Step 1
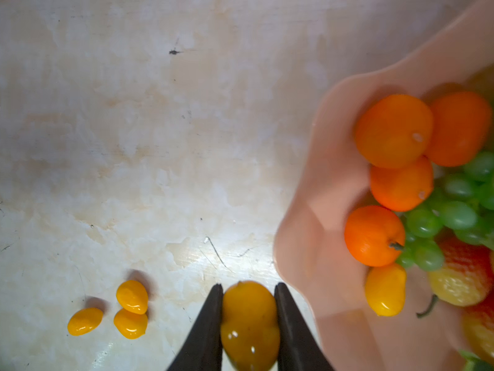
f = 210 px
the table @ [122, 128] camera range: 227 mm.
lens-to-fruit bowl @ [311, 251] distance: 161 mm.
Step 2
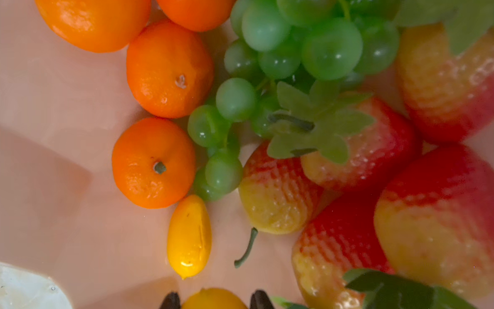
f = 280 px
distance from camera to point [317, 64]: 98 mm.
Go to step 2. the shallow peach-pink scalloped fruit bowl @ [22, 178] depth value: 122 mm.
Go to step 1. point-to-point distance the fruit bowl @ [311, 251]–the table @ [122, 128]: 224 mm.
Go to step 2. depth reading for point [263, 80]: 128 mm.
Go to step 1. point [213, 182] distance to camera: 214 mm.
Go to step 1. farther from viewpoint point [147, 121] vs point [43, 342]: Point [43, 342].
